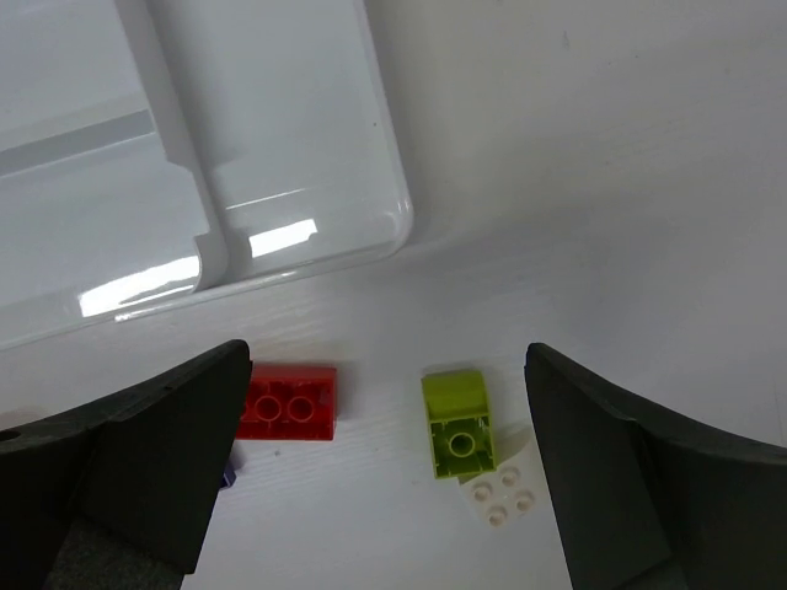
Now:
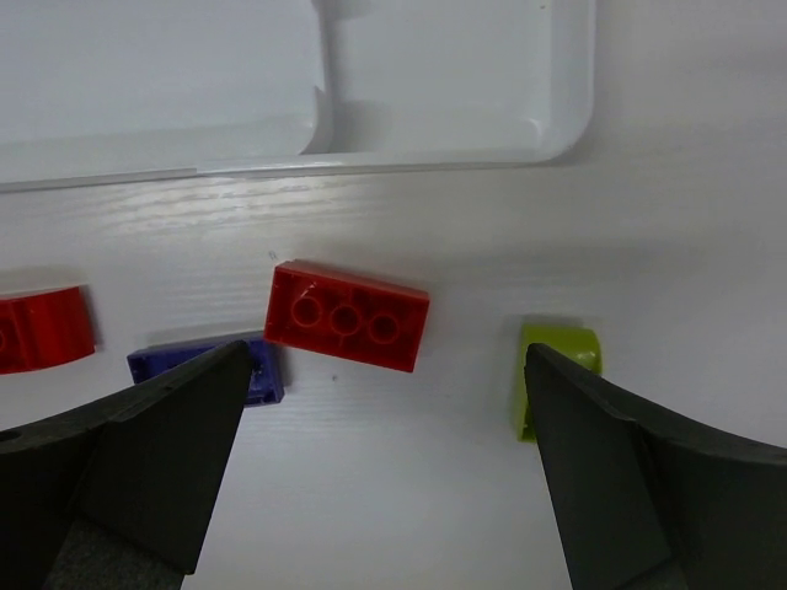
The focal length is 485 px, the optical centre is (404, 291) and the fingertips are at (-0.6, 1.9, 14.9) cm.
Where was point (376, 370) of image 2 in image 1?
[304, 443]
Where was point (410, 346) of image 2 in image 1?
[326, 418]
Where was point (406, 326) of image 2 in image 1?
[319, 402]
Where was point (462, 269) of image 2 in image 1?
[358, 344]
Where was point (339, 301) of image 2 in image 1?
[260, 394]
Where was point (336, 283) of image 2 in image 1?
[253, 381]
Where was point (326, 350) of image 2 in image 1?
[258, 436]
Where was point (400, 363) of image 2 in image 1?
[321, 434]
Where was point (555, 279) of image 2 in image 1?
[439, 334]
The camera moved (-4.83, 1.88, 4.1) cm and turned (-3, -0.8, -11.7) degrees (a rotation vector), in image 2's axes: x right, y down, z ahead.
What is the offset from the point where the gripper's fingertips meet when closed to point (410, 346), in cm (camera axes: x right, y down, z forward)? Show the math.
In image 1: (326, 418)
Lens distortion: small
Without the rotation = (326, 418) rotated by (3, 0.8, 11.7) degrees = (313, 374)
Disparity in x = 313 - 410 = -97 px
Pixels from centre = 313 - 404 = -91 px
Depth = (focal length * move right - pixels from centre * move ahead) / disparity = (485 * (-4.83) - (-91) * 4.1) / (-97) = (-2342.55 - (-373.1)) / (-97) = -1969.45 / (-97) = 20.3 cm
Right of the camera = (x - centre x) * depth / focal length = (410 - 404) * 20.3 / 485 = 0.3 cm
Down from the camera = (y - centre y) * depth / focal length = (346 - 291) * 20.3 / 485 = 2.3 cm
From the fingertips = (right, down, depth) - fingertips = (0.3, 2.3, 20.3) - (-0.6, 1.9, 14.9) = (0.9, 0.4, 5.4) cm
Between the fingers? no
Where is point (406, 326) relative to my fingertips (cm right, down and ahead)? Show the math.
In image 1: (319, 402)
Lens distortion: small
Without the rotation = (319, 402) rotated by (3, 0.8, 11.7) degrees = (309, 357)
Disparity in x = 309 - 406 = -97 px
Pixels from centre = 309 - 404 = -95 px
Depth = (focal length * move right - pixels from centre * move ahead) / disparity = (485 * (-4.83) - (-95) * 4.1) / (-97) = (-2342.55 - (-389.5)) / (-97) = -1953.05 / (-97) = 20.1 cm
Right of the camera = (x - centre x) * depth / focal length = (406 - 404) * 20.1 / 485 = 0.1 cm
Down from the camera = (y - centre y) * depth / focal length = (326 - 291) * 20.1 / 485 = 1.5 cm
From the fingertips = (right, down, depth) - fingertips = (0.1, 1.5, 20.1) - (-0.6, 1.9, 14.9) = (0.7, -0.4, 5.2) cm
Between the fingers? no
